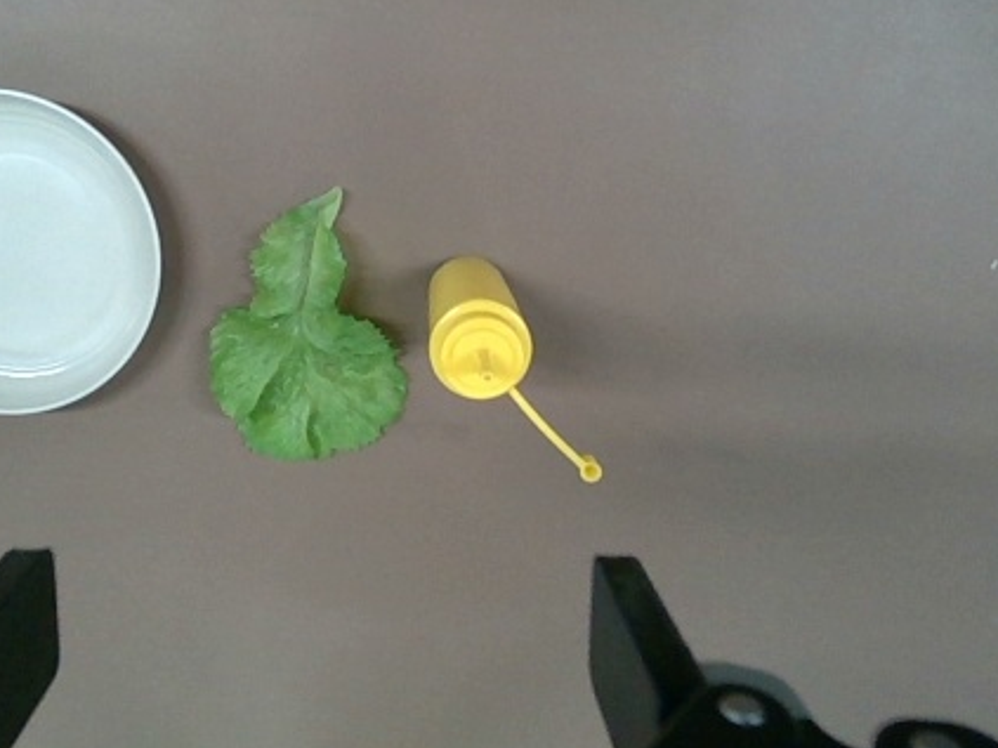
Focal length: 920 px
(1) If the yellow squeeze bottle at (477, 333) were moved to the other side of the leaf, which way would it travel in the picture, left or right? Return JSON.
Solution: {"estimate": "left"}
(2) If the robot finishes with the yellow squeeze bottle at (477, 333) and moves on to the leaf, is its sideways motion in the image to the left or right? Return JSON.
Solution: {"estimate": "left"}
